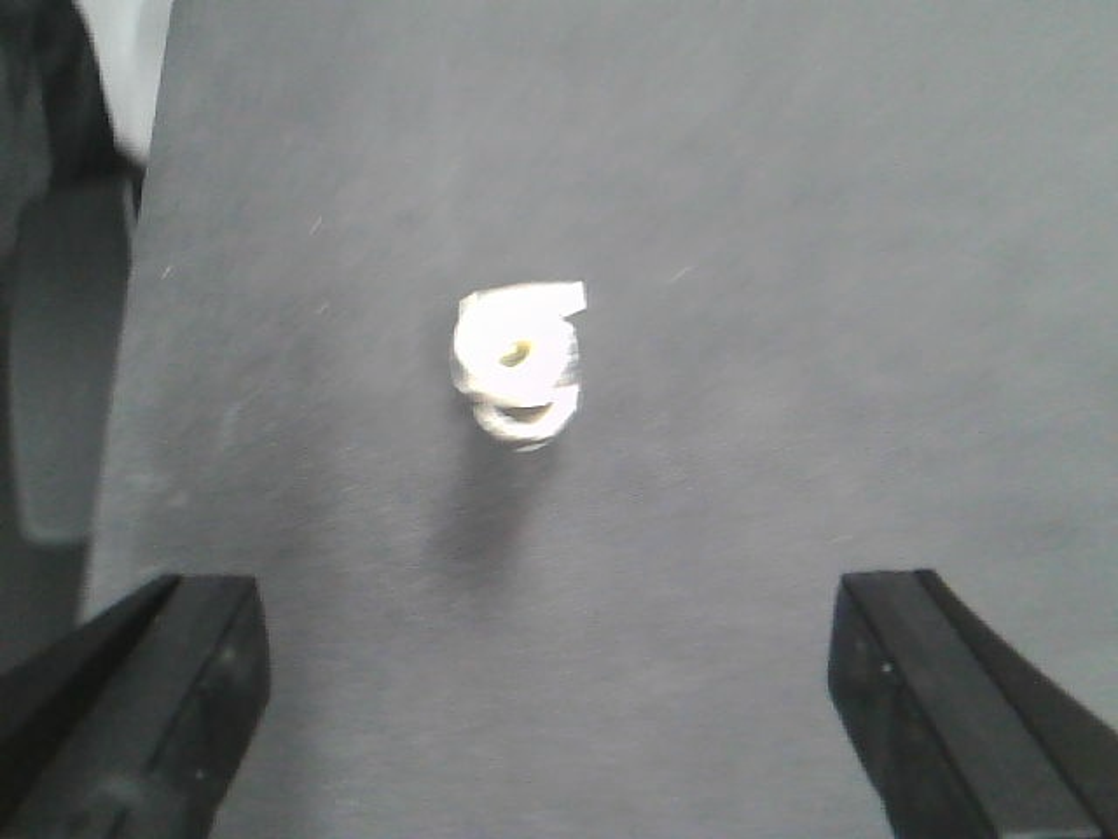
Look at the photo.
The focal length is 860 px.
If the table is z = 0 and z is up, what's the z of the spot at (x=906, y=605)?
25.3cm
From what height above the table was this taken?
35.7cm
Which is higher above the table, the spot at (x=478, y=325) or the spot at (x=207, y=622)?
The spot at (x=207, y=622)
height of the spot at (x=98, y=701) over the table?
26.9cm
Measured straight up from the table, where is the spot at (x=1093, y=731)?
26.9cm
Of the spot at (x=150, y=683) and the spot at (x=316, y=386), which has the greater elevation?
The spot at (x=150, y=683)
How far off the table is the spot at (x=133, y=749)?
27.4cm
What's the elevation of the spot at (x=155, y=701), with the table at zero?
26.8cm
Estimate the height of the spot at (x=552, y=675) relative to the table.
0.0cm
